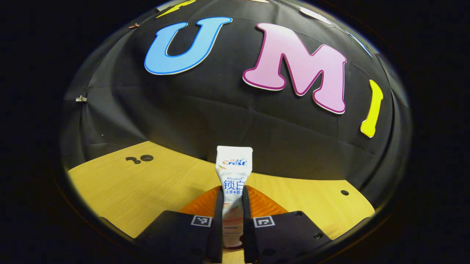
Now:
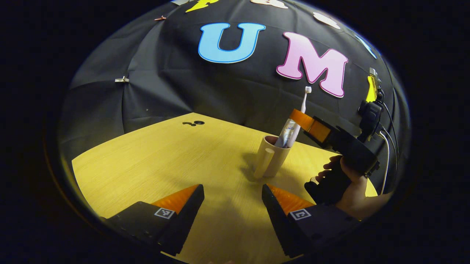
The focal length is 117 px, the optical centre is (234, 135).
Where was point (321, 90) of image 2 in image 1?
[315, 106]
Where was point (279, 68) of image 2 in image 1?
[247, 74]
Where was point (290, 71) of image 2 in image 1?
[266, 77]
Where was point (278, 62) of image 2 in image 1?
[247, 66]
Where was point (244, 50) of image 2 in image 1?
[196, 53]
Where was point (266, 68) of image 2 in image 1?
[227, 76]
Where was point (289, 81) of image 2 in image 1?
[264, 94]
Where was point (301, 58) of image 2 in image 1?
[283, 56]
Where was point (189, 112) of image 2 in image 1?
[143, 140]
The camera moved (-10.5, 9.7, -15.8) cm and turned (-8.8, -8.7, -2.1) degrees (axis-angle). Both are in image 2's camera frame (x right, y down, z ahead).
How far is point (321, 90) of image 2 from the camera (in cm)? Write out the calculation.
Same point in image 1: (315, 106)
Lens distortion: too large to triangulate
Depth ≈ 37.7 cm
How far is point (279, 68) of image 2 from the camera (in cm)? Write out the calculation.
Same point in image 1: (247, 74)
Lens distortion: too large to triangulate
Depth ≈ 39.3 cm
